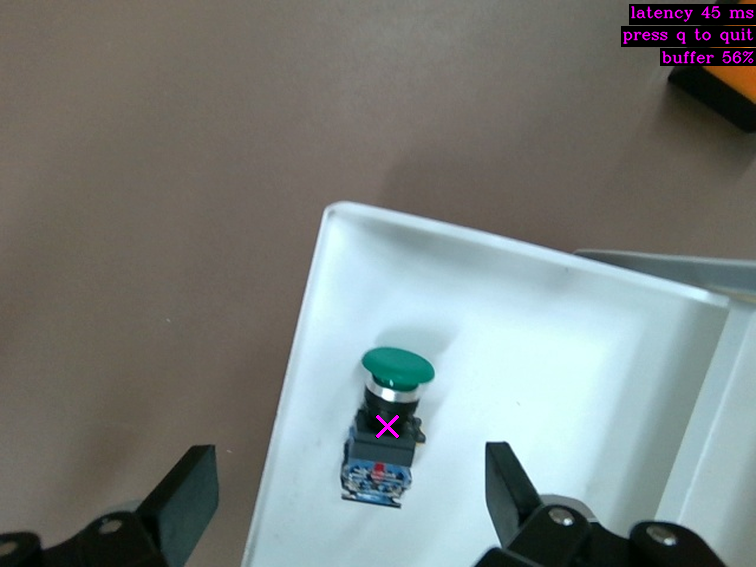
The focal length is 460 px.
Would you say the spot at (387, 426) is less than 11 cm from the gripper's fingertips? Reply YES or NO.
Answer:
YES.
